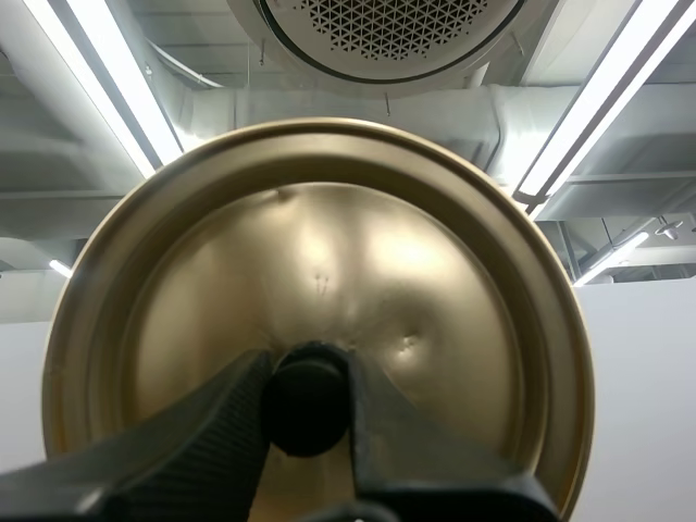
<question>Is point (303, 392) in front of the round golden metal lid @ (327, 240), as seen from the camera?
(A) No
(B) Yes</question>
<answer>(B)</answer>
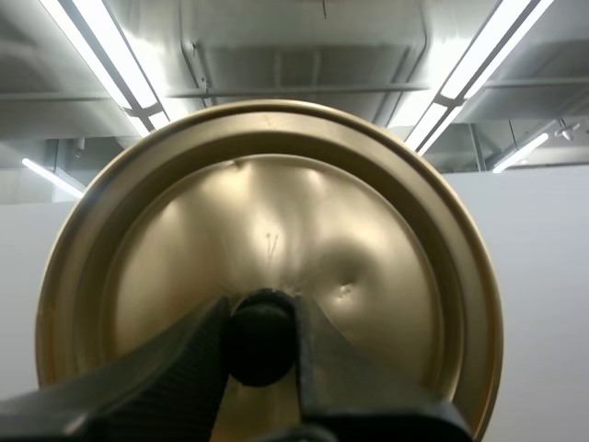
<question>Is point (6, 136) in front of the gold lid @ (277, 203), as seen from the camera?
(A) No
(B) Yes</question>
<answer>(A)</answer>
